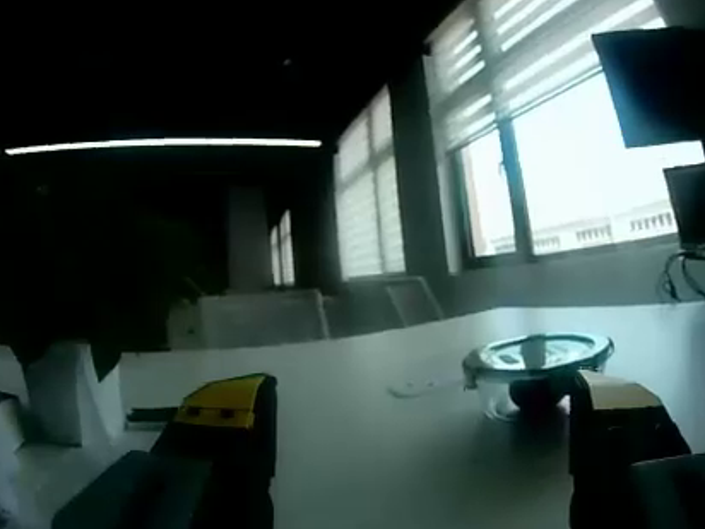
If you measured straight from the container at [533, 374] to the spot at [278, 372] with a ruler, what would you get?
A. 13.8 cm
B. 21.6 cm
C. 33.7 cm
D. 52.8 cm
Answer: D.
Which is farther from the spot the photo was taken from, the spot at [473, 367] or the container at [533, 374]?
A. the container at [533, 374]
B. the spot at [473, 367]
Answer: B.
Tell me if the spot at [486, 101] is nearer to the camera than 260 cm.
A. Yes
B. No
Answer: A.
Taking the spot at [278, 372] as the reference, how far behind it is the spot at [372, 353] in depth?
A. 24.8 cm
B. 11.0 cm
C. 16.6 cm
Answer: B.
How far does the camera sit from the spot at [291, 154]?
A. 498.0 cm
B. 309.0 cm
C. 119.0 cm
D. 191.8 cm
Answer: A.
